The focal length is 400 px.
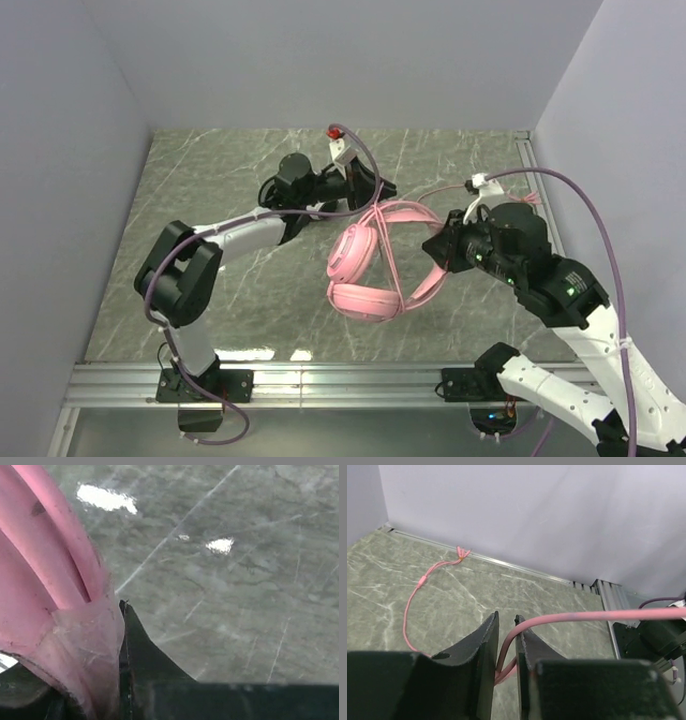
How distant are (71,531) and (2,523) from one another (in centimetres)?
1.7

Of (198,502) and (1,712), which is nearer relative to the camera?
(1,712)

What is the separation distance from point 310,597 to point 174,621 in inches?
5.33

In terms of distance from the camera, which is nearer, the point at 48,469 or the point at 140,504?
the point at 140,504

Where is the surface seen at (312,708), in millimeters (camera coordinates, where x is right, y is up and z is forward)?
(12, -9, 35)

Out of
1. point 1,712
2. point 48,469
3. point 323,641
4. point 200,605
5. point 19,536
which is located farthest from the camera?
point 48,469

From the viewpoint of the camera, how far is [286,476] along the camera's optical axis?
1.366ft

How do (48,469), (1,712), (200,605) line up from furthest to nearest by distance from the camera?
(48,469) → (200,605) → (1,712)

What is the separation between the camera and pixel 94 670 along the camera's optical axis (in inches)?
3.36

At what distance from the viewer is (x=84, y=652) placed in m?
0.09

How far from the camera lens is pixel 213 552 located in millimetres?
430

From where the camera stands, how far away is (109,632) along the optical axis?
0.09 m

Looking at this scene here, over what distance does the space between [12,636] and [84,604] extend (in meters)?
0.02

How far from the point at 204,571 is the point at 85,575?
34.2 cm

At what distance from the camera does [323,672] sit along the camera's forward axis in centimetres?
39.5

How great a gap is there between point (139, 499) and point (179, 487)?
0.05 metres

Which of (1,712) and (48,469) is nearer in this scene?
(1,712)

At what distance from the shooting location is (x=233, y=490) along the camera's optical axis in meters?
0.43

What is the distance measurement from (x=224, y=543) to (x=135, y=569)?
10.2 cm

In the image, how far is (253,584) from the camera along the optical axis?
41.7cm

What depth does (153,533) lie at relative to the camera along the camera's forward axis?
0.45 meters

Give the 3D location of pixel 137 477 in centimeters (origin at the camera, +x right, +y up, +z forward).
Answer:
(-3.8, 13.4, 45.9)

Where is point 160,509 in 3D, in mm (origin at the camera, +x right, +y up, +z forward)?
(-11, 94, 448)
